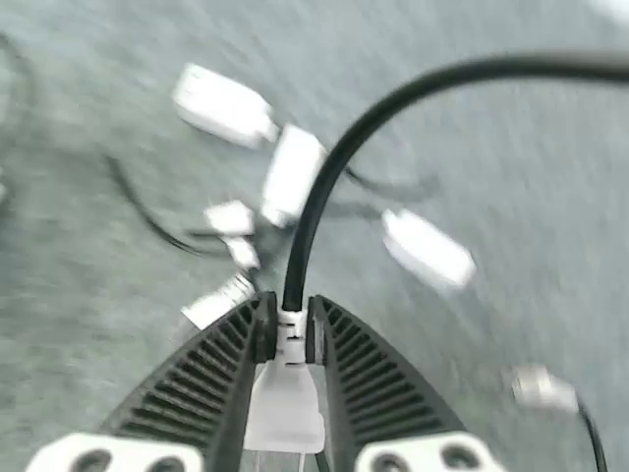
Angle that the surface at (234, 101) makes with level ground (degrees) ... 2°
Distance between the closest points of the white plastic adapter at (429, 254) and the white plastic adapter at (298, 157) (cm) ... 5 cm
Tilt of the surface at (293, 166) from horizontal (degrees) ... 5°
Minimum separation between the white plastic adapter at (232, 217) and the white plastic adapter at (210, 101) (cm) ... 4 cm
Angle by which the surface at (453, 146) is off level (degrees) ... 0°
